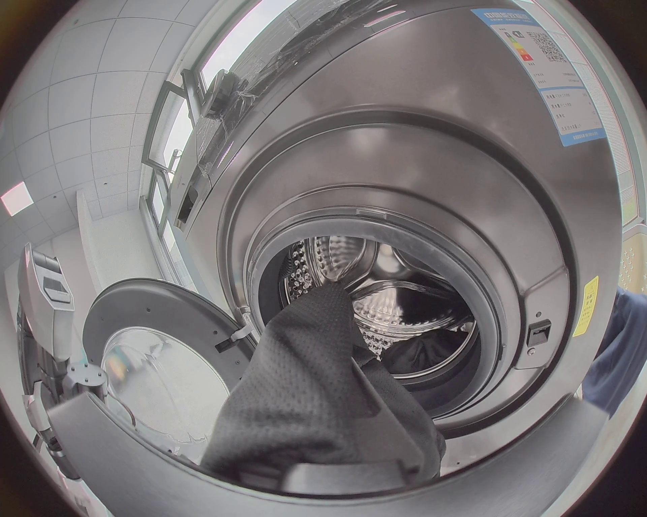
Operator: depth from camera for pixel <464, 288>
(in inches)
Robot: Approx. 4.0 inches
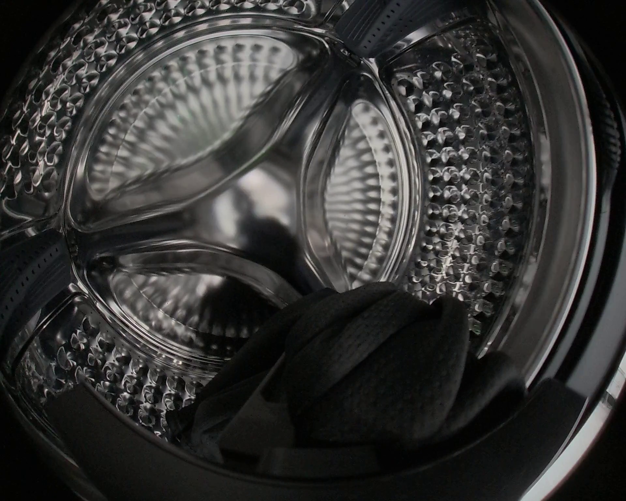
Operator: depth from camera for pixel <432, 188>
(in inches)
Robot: Approx. 8.8 inches
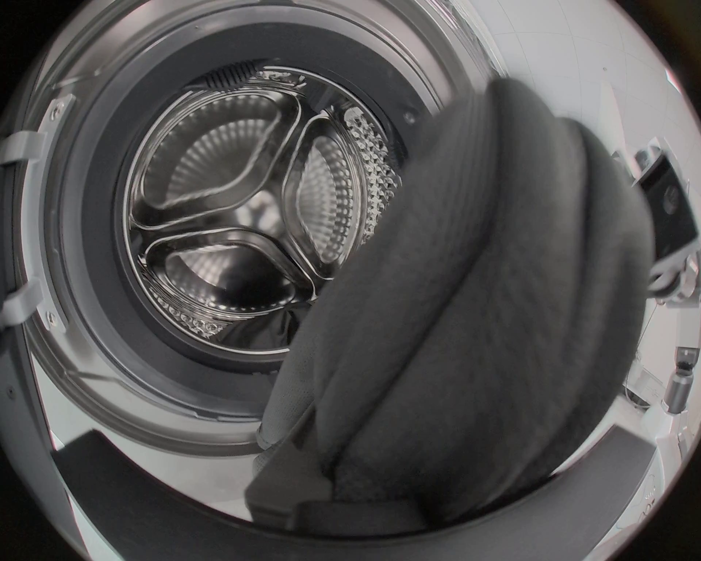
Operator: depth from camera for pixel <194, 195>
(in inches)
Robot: Approx. 10.1 inches
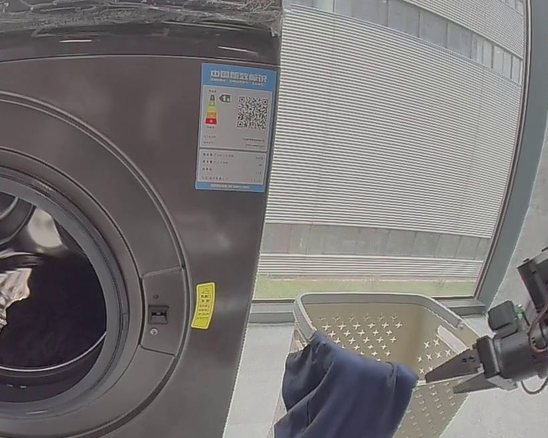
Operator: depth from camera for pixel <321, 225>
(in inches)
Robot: Approx. 52.7 inches
